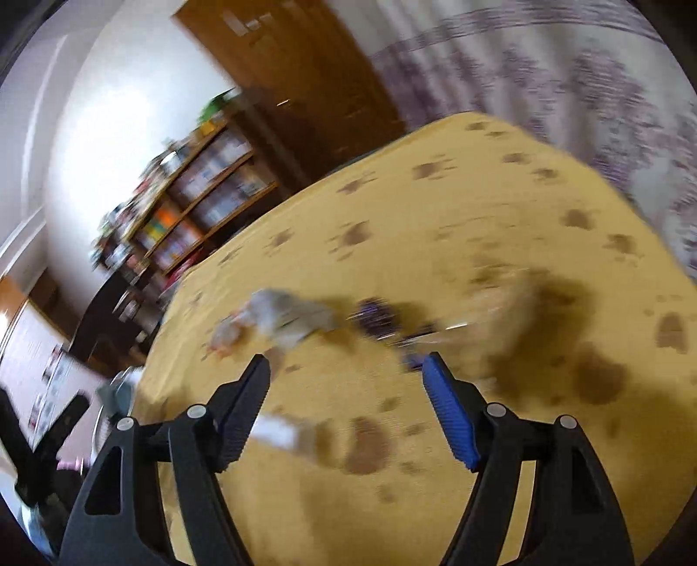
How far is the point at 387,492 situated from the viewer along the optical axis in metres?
0.133

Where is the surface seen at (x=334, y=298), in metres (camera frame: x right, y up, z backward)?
(-0.012, -0.012, -0.275)

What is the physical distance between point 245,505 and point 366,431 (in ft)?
0.459

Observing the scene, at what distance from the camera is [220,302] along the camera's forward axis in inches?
16.46

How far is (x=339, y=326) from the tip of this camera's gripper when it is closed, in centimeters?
11.8

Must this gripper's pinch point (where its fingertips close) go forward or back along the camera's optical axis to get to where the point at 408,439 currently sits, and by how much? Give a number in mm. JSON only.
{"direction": "forward", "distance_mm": 21}

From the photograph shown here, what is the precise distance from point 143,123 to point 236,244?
1.892m

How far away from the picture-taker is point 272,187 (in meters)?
1.553

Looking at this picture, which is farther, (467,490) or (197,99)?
(197,99)

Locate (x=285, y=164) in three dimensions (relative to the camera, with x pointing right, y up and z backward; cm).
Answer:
(-39.5, 79.8, -159.3)

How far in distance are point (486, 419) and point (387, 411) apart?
11.4 centimetres

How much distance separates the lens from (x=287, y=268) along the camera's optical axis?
0.365 m

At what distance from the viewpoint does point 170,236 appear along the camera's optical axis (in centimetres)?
189.5

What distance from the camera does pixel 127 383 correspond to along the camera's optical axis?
277 mm

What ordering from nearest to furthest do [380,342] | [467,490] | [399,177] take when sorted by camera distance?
[467,490]
[380,342]
[399,177]

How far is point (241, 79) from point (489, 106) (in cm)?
151.0

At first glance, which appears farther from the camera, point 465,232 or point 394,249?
point 394,249

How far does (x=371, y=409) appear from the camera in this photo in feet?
0.586

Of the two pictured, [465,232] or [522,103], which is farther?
[522,103]

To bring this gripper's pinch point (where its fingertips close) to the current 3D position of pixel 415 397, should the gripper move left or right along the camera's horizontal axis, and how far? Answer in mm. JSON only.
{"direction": "right", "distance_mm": 46}

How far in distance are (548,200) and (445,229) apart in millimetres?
114

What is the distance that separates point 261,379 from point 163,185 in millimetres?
2007

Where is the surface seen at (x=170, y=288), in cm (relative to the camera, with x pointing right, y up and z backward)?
(-141.8, -0.8, -182.2)

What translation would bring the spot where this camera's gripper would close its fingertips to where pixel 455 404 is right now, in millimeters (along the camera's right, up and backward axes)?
(36, -3, 50)

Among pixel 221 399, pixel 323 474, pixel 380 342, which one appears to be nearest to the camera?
pixel 221 399

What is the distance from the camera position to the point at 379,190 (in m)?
0.364

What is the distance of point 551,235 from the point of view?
175 millimetres
